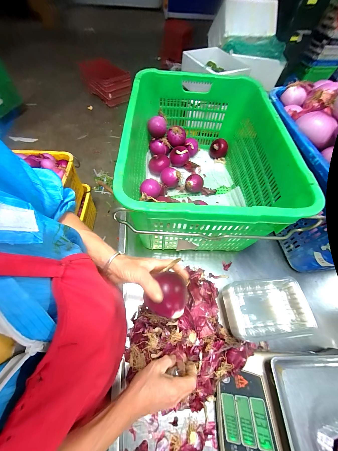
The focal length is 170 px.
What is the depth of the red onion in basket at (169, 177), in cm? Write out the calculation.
Opposite edges: (170, 166), (170, 189)
True span ~ 8.7 cm
Span in the image = 189 - 166 = 23 px
Depth = focal length * true span / span in the image = 170 * 8.7 / 23 = 64.3 cm
